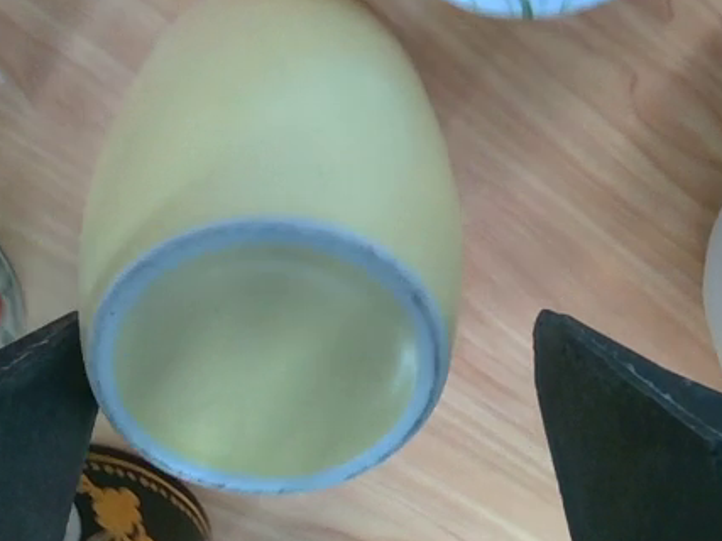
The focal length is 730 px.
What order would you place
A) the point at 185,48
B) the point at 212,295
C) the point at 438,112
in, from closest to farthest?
the point at 212,295
the point at 185,48
the point at 438,112

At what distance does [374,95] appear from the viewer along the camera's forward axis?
132mm

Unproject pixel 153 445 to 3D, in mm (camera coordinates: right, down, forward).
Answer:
(-34, 28, 116)

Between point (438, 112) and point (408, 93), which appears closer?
point (408, 93)

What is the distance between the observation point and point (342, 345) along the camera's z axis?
111 millimetres

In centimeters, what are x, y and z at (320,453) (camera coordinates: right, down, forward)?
(-0.7, 3.0, 12.0)

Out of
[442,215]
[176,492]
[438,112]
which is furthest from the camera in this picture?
[176,492]

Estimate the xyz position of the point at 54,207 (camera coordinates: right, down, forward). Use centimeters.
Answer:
(-9.0, -1.9, 20.7)

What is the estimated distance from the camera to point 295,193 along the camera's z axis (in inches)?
4.06

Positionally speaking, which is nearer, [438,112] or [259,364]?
[259,364]

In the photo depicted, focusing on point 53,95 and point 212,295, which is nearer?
point 212,295

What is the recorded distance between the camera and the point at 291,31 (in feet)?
0.463

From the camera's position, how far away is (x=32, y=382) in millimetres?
110

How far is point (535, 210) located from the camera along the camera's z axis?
8.66 inches

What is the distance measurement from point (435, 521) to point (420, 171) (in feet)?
0.672

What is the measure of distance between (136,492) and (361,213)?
7.32 inches

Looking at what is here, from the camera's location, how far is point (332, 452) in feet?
0.393

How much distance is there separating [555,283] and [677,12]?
86 millimetres

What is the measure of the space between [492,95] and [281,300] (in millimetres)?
117

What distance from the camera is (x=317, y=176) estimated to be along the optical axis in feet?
0.349

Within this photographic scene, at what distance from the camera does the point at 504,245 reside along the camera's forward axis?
0.741 feet

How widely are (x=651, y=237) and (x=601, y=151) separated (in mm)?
36

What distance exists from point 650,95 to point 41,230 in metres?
0.179
